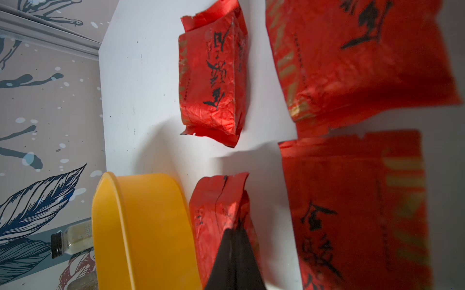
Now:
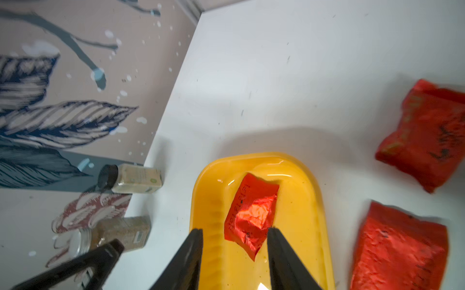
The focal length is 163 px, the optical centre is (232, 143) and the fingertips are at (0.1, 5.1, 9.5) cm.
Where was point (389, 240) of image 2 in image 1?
[204, 225]
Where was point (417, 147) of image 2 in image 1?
[193, 103]
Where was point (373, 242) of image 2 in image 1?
[197, 236]
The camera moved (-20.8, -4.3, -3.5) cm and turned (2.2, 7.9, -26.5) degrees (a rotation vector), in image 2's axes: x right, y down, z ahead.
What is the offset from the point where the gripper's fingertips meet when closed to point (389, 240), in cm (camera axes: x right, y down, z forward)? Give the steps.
In image 1: (204, 225)
Lens distortion: small
Corrected for the turn = (204, 225) rotated by (-2.2, -7.9, 26.5) degrees = (142, 209)
Shift in x = 142 − 389 = -247 px
Pixels from centre = 142 − 232 = -90 px
Depth = (focal length × move right − pixels from centre × move ahead) / shift = (163 × (-20.8) − (-90) × (-3.5)) / (-247) = (-3390.4 − 315) / (-247) = -3705.4 / (-247) = 15.0 cm
Right of the camera ≈ 14.4 cm
Down from the camera ≈ 8.4 cm
From the fingertips = (right, down, depth) − fingertips = (14.4, 8.4, 15.0) − (0.1, 5.1, 9.5) = (14.3, 3.3, 5.5) cm
Between the fingers? no
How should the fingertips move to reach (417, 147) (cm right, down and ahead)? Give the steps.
In image 1: (193, 103)
Lens distortion: small
Corrected for the turn = (193, 103) rotated by (-2.2, -7.9, 26.5) degrees = (191, 89)
Shift in x = 191 − 417 = -226 px
Pixels from centre = 191 − 232 = -41 px
Depth = (focal length × move right − pixels from centre × move ahead) / shift = (163 × (-20.8) − (-41) × (-3.5)) / (-226) = (-3390.4 − 143.5) / (-226) = -3533.9 / (-226) = 15.6 cm
Right of the camera = (x − centre x) × depth / focal length = (417 − 232) × 15.6 / 163 = 17.7 cm
Down from the camera = (y − centre y) × depth / focal length = (147 − 143) × 15.6 / 163 = 0.4 cm
From the fingertips = (right, down, depth) − fingertips = (17.7, 0.4, 15.6) − (0.1, 5.1, 9.5) = (17.6, -4.7, 6.1) cm
Between the fingers? no
